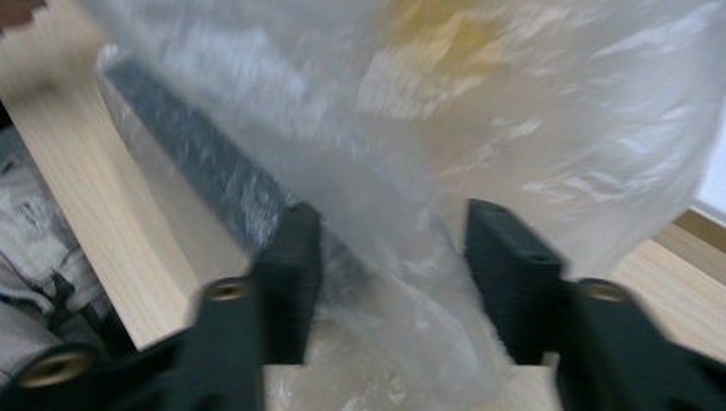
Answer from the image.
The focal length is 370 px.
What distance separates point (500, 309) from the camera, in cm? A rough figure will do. Close to 8 cm.
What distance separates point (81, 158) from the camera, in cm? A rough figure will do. Close to 25 cm.
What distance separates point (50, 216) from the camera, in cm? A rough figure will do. Close to 27 cm.
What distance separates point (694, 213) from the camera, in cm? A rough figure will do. Close to 19 cm.
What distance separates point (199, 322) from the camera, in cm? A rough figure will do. Close to 6 cm.
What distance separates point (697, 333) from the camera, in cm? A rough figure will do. Close to 17 cm.
